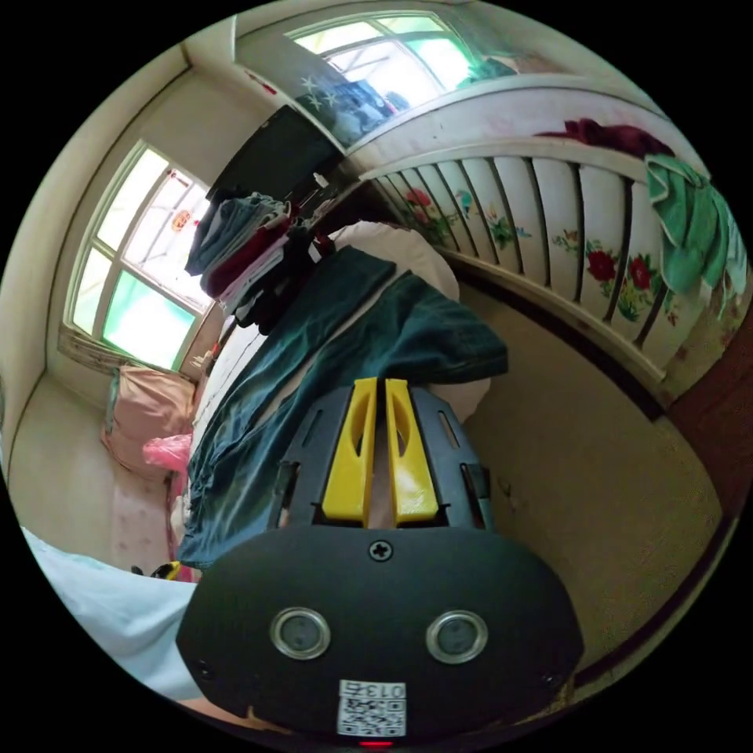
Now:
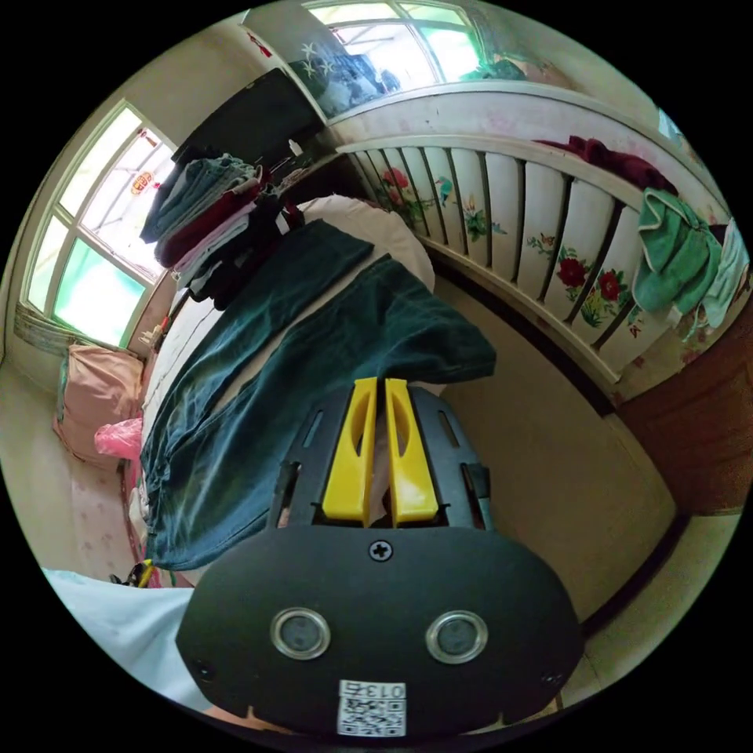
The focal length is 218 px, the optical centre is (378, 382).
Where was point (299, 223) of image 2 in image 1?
[330, 251]
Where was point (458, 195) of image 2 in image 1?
[479, 205]
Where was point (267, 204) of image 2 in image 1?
[299, 236]
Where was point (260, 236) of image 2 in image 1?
[295, 266]
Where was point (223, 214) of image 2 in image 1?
[260, 248]
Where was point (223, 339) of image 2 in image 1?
[267, 360]
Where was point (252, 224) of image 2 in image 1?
[286, 255]
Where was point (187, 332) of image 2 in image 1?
[235, 356]
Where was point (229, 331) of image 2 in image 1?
[272, 352]
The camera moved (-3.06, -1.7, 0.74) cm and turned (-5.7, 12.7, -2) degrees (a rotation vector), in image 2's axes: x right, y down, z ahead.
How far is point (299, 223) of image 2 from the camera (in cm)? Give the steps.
Same point in image 1: (330, 251)
Lens distortion: too large to triangulate
Estimated depth ~ 46.5 cm
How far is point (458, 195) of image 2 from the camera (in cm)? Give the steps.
Same point in image 1: (479, 205)
Lens distortion: too large to triangulate
Estimated depth ~ 56.2 cm
